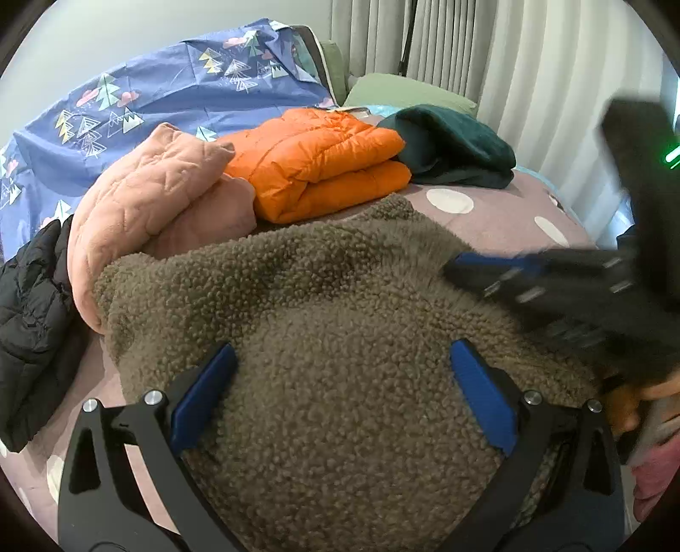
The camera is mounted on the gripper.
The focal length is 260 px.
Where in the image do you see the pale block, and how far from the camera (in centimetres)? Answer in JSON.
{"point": null, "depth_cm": null}

